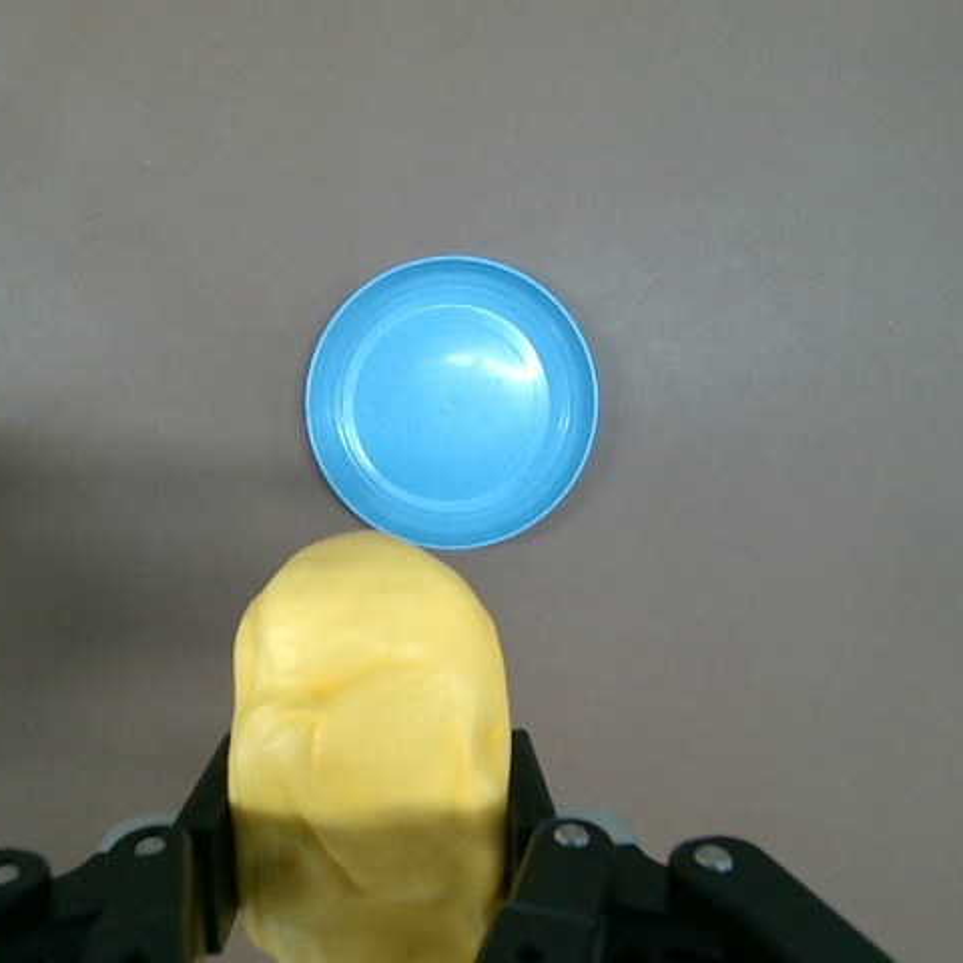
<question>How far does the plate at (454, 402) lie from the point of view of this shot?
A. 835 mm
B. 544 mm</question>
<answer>B</answer>
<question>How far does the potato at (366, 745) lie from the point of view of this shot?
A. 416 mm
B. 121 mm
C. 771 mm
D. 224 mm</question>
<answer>B</answer>
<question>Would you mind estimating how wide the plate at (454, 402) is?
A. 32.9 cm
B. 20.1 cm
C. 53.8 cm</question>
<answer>B</answer>
